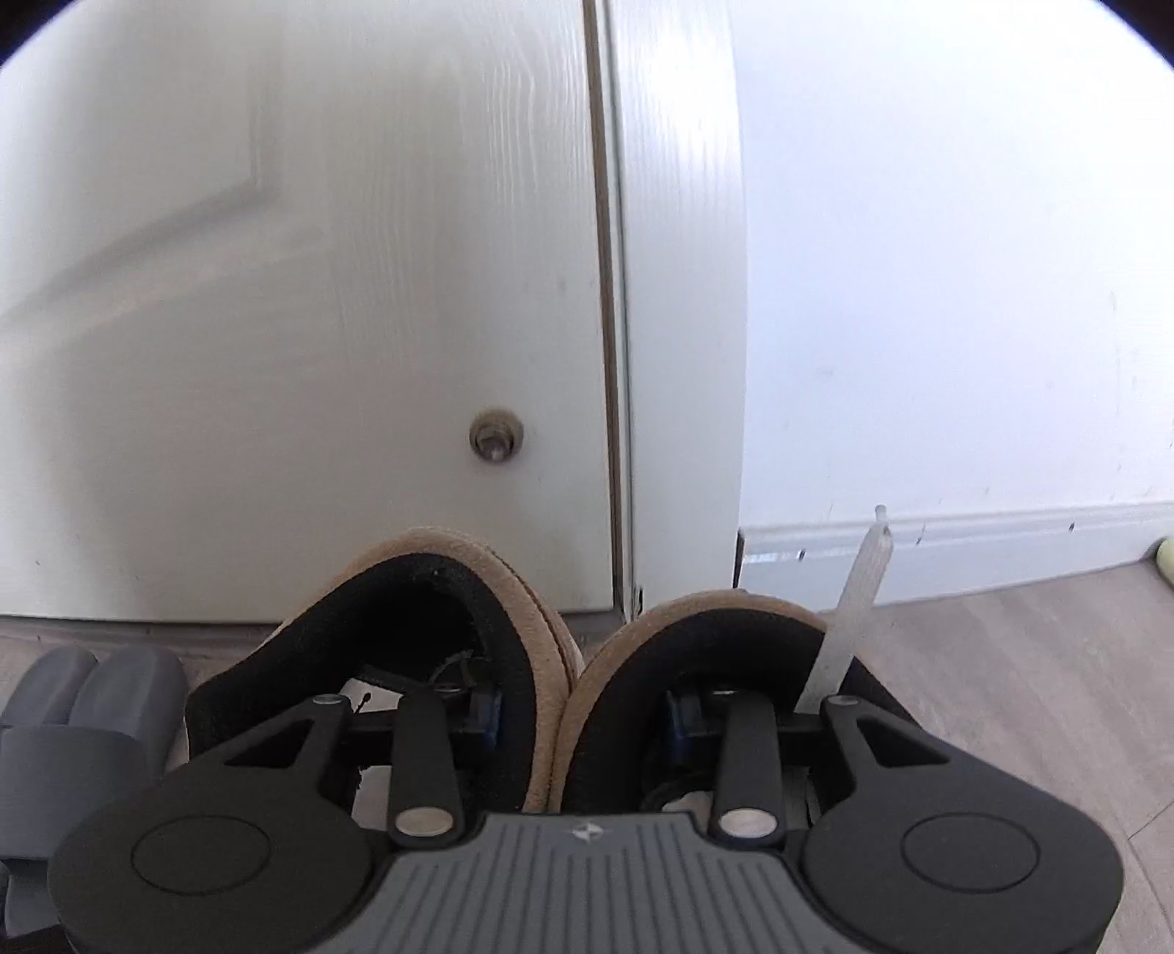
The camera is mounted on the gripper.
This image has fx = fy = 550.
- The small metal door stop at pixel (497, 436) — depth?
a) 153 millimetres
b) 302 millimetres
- b
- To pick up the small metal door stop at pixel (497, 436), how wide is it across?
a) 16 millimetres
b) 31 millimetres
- b
